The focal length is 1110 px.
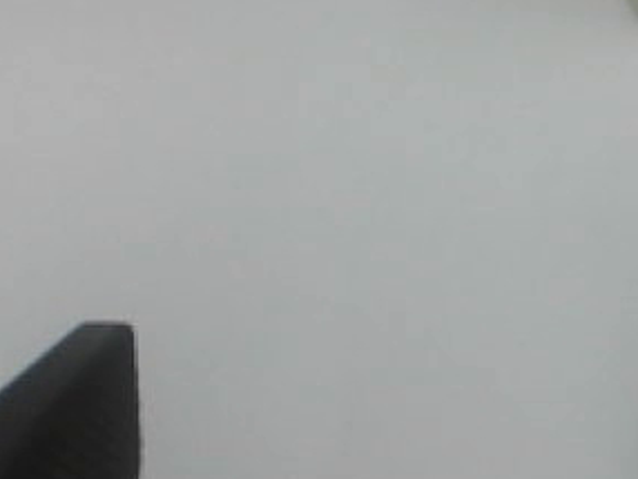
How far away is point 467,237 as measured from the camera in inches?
15.65

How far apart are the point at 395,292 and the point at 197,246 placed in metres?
0.075

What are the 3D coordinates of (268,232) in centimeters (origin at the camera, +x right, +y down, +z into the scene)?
(-1.8, -0.3, 41.1)

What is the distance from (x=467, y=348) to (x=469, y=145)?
82 millimetres

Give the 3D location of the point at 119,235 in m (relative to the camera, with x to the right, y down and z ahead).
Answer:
(-0.073, -0.002, 0.419)

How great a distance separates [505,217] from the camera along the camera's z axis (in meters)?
0.399

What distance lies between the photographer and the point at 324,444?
0.371 meters

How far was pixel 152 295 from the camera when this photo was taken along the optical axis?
1.326ft

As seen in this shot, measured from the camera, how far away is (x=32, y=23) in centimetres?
47.9

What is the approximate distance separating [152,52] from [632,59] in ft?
0.639

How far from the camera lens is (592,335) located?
37.1cm

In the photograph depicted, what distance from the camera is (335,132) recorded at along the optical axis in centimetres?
42.9

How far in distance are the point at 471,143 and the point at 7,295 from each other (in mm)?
176

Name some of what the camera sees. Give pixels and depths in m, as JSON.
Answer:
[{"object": "white table", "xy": [253, 65], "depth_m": 0.450}]

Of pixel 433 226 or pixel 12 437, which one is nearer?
pixel 12 437

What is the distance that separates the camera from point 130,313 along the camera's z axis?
40.3cm

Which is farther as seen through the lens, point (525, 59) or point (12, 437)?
point (525, 59)
